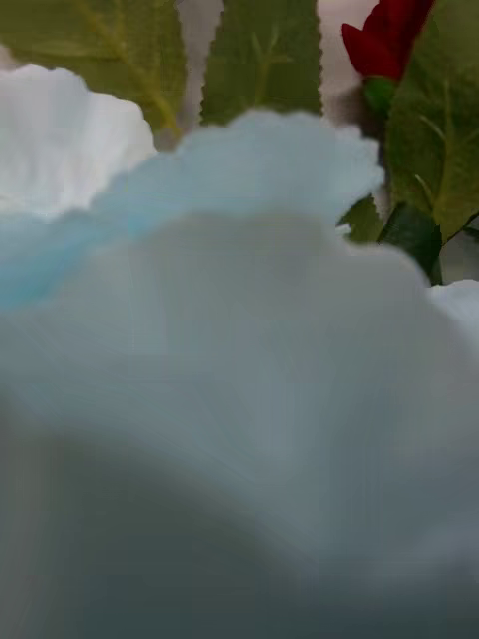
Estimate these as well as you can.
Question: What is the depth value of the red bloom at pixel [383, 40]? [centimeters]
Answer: 12 centimeters

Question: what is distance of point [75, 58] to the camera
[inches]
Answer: 4 inches

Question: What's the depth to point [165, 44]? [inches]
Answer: 4 inches

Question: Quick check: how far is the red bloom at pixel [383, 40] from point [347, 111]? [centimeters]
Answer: 3 centimeters

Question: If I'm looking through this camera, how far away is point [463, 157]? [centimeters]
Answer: 11 centimeters

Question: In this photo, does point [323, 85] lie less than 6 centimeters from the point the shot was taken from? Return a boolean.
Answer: False

